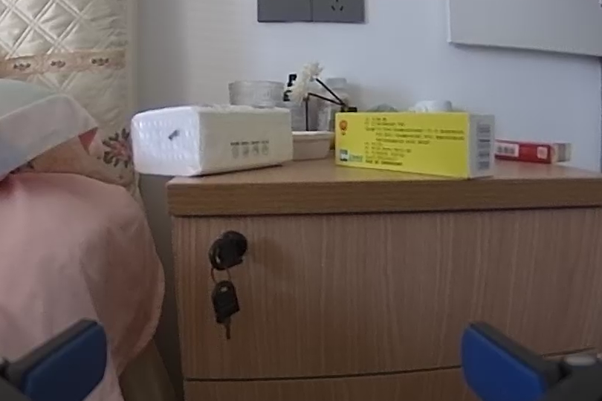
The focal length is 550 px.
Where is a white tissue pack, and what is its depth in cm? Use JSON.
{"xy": [176, 142], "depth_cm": 46.2}
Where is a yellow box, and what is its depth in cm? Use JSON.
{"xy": [449, 145], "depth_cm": 43.2}
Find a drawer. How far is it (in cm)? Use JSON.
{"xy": [337, 292], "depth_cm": 44.2}
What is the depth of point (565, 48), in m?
0.86
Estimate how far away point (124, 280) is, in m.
0.53
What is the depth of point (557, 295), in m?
0.45
